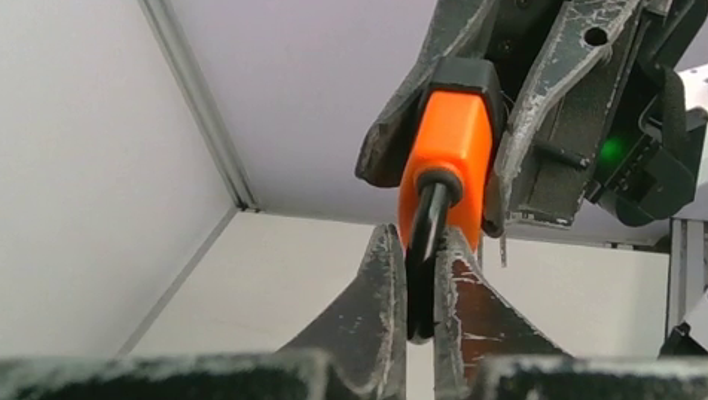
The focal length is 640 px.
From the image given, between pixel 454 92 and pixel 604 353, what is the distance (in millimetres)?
671

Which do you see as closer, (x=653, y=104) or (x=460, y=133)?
(x=460, y=133)

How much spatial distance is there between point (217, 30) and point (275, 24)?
0.105 m

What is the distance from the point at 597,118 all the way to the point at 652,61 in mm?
111

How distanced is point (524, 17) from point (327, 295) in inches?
28.77

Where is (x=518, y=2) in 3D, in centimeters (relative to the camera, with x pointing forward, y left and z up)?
(21.1, -5.6, 6.8)

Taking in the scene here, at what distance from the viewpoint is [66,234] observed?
883 mm

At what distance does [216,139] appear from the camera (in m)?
1.102

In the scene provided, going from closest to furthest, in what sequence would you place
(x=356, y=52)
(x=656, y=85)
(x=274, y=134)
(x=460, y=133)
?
(x=460, y=133) < (x=656, y=85) < (x=356, y=52) < (x=274, y=134)

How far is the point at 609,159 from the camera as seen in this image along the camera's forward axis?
303mm

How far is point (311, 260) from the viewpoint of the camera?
968mm

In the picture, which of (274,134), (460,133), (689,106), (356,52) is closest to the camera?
(460,133)

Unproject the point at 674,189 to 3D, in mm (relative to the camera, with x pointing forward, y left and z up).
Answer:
(306, -161, 5)

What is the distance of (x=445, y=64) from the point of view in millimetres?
155

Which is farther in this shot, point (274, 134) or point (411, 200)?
point (274, 134)

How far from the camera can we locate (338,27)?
0.871 m

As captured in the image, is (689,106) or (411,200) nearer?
(411,200)

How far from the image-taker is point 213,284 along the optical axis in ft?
3.231

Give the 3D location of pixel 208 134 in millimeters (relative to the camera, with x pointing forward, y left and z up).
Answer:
(1095, 238, 110)

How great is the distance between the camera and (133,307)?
0.998 meters

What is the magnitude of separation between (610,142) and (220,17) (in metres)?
0.756

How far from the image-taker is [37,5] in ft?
2.643

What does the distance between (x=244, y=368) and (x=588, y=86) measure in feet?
0.604
